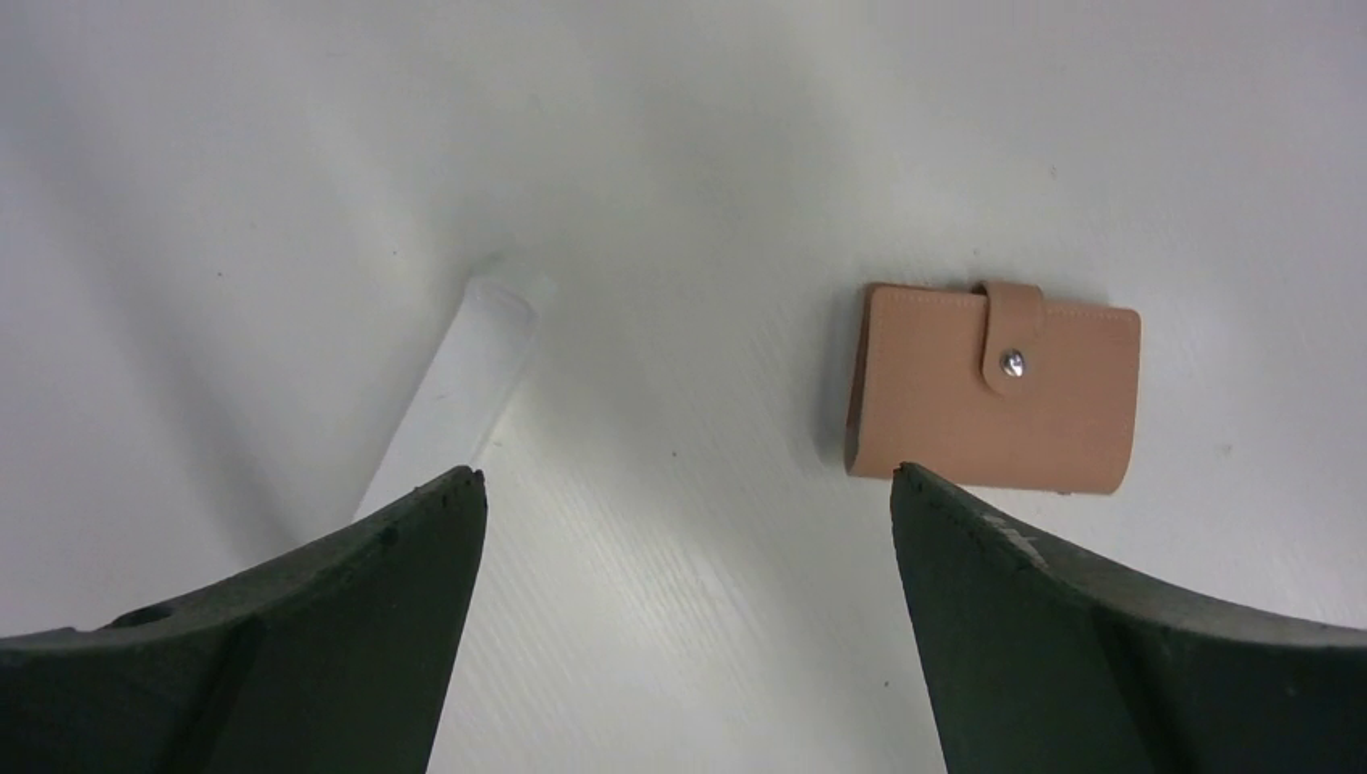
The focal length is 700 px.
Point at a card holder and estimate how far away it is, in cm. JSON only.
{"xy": [993, 395], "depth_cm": 25.5}
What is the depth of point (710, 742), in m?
0.29
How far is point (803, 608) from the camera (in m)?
0.29
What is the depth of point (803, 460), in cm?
28.1
